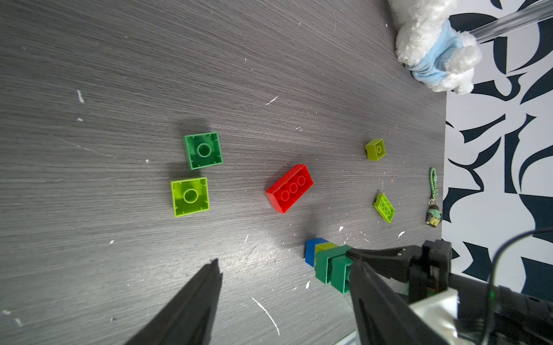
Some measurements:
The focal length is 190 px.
Operator: The small lime brick near (376,149) is the target. Does the lime square near (190,196) need to go farther from the camera or closer to it to reach it? Answer with one word.
Robot: farther
Operator: So, the dark green square near (203,150) or the blue brick near (310,251), which would you say is farther from the gripper's fingertips?
Robot: blue brick
Operator: Relative to the small lime brick near (376,149), where is the red brick near (289,189) along the camera's left/right, up/down and forward/back axes? (in millimetres) Roughly is fine. Positive means right and down and forward.
Robot: (-170, 59, -115)
Operator: Seen from the wrist camera, is moving the lime square near (190,196) toward the blue brick near (310,251) a move to the right or to the left?
Robot: right
